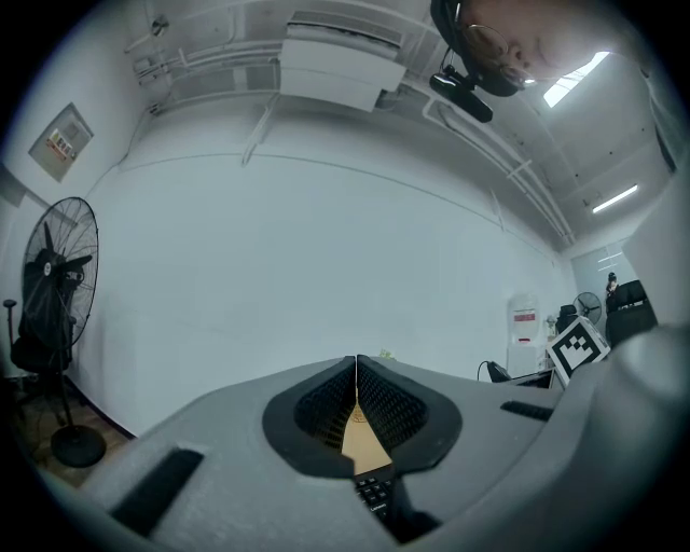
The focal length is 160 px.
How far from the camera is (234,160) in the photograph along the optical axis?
2.801 ft

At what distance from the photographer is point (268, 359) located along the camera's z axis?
25.95 inches

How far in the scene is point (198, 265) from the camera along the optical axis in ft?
2.196

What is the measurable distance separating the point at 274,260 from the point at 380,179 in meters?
0.937

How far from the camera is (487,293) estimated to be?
111.9 centimetres

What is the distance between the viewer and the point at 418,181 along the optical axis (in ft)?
3.974

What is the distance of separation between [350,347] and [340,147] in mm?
1433

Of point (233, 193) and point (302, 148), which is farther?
point (302, 148)

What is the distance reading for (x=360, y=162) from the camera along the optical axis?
1.099m

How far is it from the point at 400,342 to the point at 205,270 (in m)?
1.100

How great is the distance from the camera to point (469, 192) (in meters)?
1.425

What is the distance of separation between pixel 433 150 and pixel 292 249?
193.9 cm

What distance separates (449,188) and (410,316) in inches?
52.08

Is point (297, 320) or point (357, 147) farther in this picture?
point (357, 147)

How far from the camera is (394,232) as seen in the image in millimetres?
1002

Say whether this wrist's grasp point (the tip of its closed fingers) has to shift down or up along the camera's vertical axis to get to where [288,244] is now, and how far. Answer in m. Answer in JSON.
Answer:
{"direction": "up", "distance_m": 0.217}

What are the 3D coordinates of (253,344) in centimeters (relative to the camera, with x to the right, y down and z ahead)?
(-43.4, 32.0, 65.9)

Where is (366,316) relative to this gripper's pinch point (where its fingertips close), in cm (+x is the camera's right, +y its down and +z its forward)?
(8.5, 16.0, 71.5)

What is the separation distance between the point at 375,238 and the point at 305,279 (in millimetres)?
475

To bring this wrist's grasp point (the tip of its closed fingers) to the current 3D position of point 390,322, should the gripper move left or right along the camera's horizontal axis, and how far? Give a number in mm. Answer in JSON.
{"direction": "right", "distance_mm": 224}

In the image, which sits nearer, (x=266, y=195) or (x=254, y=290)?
(x=254, y=290)

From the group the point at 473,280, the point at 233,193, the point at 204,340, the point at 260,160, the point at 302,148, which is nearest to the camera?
the point at 204,340

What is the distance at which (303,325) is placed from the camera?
0.740 m

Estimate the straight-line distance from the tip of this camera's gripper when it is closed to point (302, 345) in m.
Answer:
0.700

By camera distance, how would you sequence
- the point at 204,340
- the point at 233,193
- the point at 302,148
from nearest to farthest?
the point at 204,340, the point at 233,193, the point at 302,148

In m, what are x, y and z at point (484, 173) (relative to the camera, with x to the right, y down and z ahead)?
(2.005, -1.506, 1.736)

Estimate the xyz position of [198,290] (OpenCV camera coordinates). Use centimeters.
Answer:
(-74.3, 7.6, 64.5)
